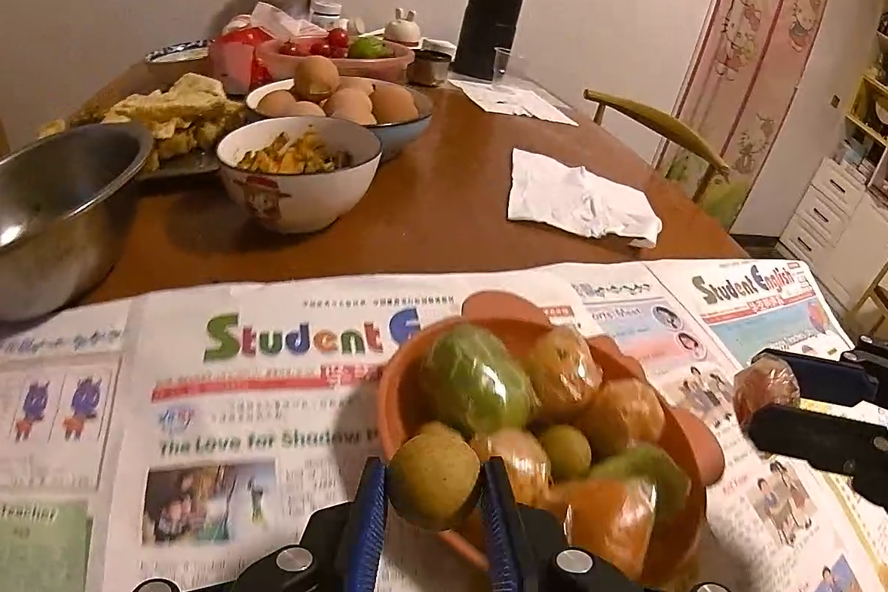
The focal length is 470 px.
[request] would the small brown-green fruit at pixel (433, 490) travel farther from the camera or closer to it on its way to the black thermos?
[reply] farther
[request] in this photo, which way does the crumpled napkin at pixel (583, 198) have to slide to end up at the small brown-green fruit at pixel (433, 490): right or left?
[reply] left
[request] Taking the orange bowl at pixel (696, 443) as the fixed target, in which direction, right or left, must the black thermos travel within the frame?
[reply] right
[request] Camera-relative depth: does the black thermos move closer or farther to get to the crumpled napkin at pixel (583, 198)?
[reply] closer
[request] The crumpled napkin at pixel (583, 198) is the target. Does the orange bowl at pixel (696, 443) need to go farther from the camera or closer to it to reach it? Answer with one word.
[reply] farther
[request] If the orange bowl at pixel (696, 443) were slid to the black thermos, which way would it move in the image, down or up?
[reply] up
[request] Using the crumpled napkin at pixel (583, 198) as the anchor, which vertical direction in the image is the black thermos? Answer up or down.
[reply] up
